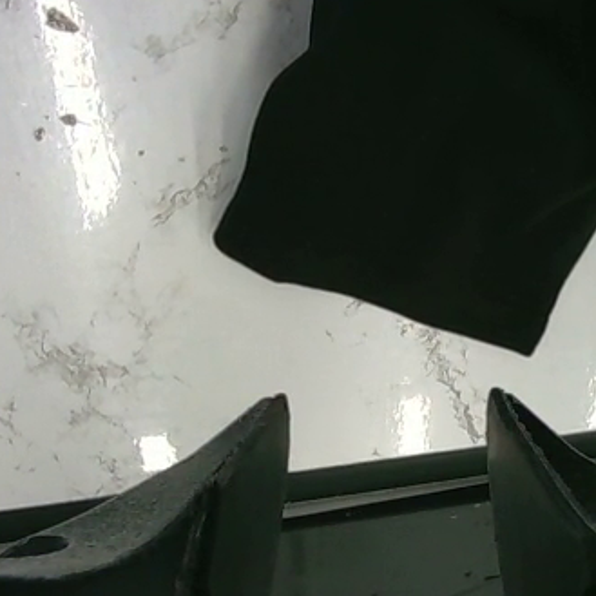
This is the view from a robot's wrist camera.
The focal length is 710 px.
can u tell if the black cloth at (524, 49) is left or right of gripper right
fingertips to the black cloth, forward component along the gripper's pointing direction only, in centimeters? 14.1 centimetres
